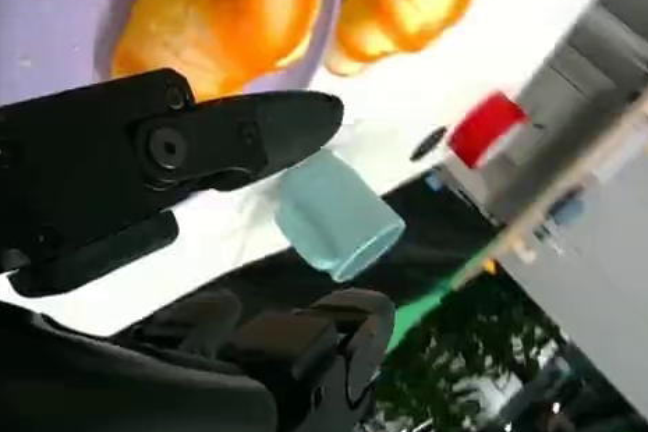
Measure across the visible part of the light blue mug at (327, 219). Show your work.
Actual size ~ 8.4 cm
Edge pixels: (296, 250), (364, 184)
Size in pixels = sqrt((364 - 296)**2 + (250 - 184)**2) = 95 px
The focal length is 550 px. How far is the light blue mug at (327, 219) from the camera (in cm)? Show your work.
Depth = focal length * actual size / size in pixels = 550 * 8.4 / 95 = 48.6 cm
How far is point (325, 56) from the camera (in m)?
0.333
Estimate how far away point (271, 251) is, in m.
0.612
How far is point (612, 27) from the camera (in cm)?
211.4
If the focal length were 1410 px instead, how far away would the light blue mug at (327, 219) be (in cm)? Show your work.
Depth = focal length * actual size / size in pixels = 1410 * 8.4 / 95 = 124.7 cm
